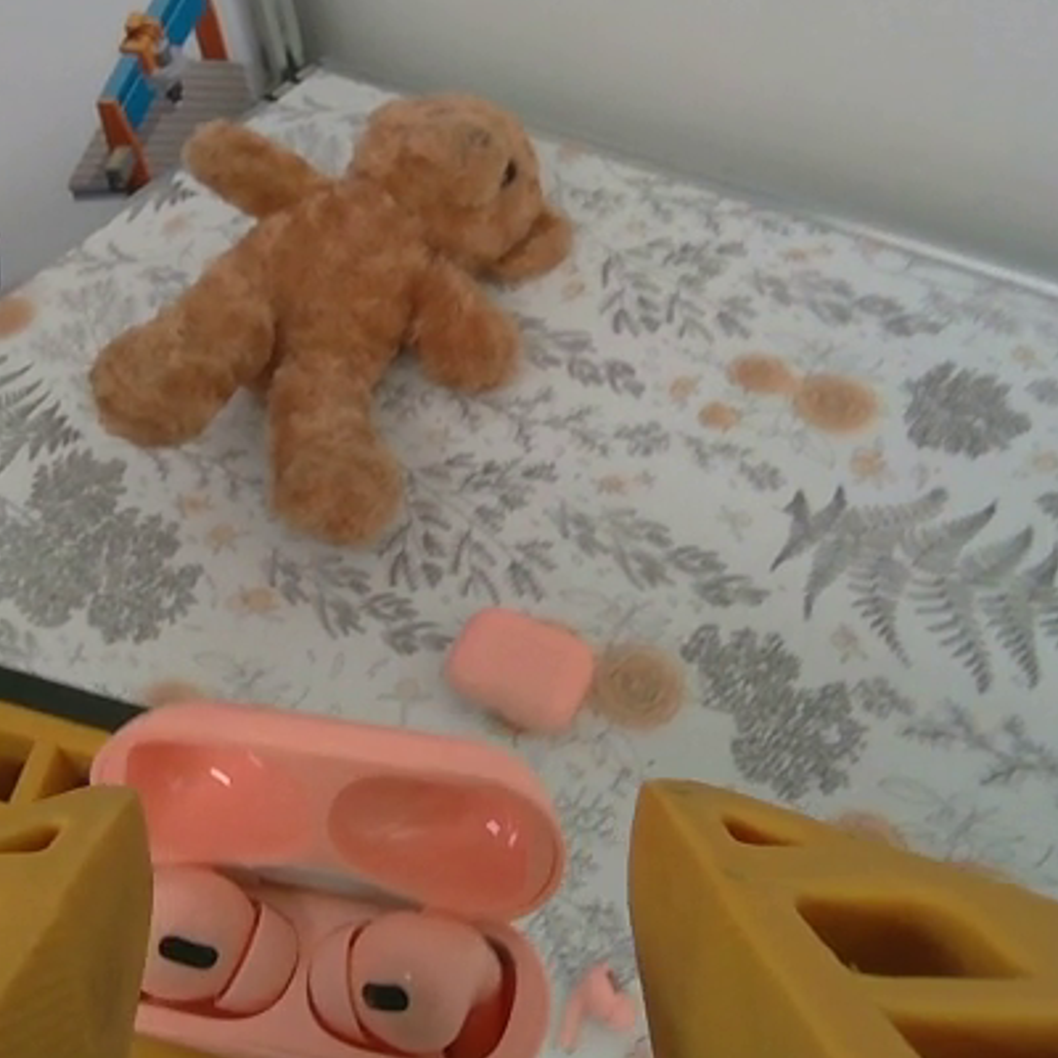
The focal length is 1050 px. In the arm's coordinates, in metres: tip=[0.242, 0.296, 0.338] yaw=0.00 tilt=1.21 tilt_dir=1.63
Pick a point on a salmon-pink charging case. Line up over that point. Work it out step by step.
Salmon-pink charging case: pixel (347, 823)
Where the gripper would land: (442, 970)
Gap right in the picture: about -0.011 m
Gap up in the picture: about 0.017 m
Picture right, in the arm's axes = (cos(yaw), sin(yaw)) = (cos(0.00), sin(0.00)) = (1.000, 0.000)
Picture up, in the arm's axes = (-sin(yaw), cos(yaw)) = (0.000, 1.000)
Move = gap right * picture right + gap up * picture up = -0.011 * (1.000, 0.000) + 0.017 * (0.000, 1.000) = (-0.011, 0.017) m
Target = tip + move = (0.242, 0.296) + (-0.011, 0.017) = (0.231, 0.313) m
Distance to move = sqrt((-0.011)^2 + 0.017^2) = 0.02025 m
Already lined up (within 0.02 m)? 0.02025 >= 0.02, so no
